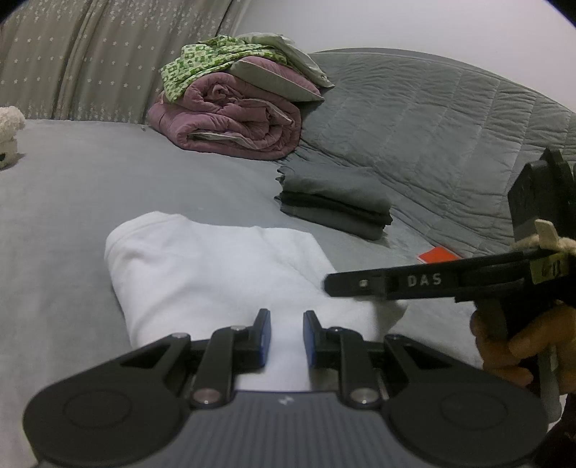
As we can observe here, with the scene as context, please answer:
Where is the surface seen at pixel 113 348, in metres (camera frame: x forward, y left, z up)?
(0.126, 0.100, -0.055)

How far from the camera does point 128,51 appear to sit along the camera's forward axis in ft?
4.668

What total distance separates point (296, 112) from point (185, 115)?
443 mm

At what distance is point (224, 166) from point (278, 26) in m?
1.590

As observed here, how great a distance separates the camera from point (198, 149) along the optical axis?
80.9 cm

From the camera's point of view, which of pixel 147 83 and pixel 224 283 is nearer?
pixel 224 283

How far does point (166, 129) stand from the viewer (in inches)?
34.26

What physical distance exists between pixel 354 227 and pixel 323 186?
9.4cm

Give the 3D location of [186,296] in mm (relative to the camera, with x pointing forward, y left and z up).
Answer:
(141, 55, -24)

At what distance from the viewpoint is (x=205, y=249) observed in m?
0.187

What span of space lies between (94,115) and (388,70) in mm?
2136

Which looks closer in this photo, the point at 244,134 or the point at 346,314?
the point at 346,314

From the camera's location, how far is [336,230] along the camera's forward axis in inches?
18.75

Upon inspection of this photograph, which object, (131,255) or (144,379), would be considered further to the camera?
(131,255)

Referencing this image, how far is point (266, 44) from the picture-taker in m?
0.809

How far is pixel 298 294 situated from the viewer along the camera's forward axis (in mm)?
168

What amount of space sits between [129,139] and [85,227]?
0.658 metres

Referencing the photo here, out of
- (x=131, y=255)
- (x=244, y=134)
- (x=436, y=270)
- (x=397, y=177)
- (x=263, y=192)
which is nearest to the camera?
(x=436, y=270)

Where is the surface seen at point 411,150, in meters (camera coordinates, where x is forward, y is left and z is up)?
(0.722, -0.386, 0.316)

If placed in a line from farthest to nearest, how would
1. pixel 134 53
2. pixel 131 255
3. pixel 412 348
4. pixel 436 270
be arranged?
1. pixel 134 53
2. pixel 131 255
3. pixel 436 270
4. pixel 412 348

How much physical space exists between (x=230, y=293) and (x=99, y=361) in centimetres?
9.0

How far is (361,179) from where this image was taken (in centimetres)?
50.8

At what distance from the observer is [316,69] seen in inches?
36.75
